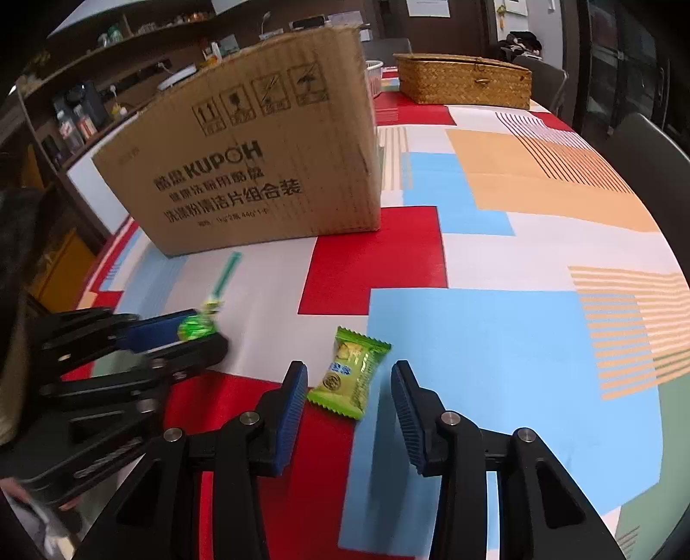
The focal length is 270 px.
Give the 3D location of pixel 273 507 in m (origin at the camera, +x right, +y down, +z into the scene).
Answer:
(-0.041, 0.114, 0.106)

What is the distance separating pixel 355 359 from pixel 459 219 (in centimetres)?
13.9

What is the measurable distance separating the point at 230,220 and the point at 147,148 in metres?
0.095

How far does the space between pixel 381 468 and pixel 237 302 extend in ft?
0.495

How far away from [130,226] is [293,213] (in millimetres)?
399

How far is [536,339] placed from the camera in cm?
12.9

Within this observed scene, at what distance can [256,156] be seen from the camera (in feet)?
0.471

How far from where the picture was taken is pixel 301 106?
0.115m

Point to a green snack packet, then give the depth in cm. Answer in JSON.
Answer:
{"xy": [352, 373], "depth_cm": 13.0}

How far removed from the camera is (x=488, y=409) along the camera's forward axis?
11.6 cm

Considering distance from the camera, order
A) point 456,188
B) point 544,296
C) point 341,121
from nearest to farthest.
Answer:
point 341,121 < point 544,296 < point 456,188

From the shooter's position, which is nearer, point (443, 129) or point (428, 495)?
point (428, 495)

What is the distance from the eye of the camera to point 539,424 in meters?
0.103

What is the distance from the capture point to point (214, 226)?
7.98 inches

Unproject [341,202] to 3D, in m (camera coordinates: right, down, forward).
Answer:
(-0.005, -0.065, 0.175)

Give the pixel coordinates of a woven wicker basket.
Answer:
(464, 80)

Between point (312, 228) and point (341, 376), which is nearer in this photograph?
point (341, 376)

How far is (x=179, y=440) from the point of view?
63 millimetres

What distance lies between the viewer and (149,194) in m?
0.167
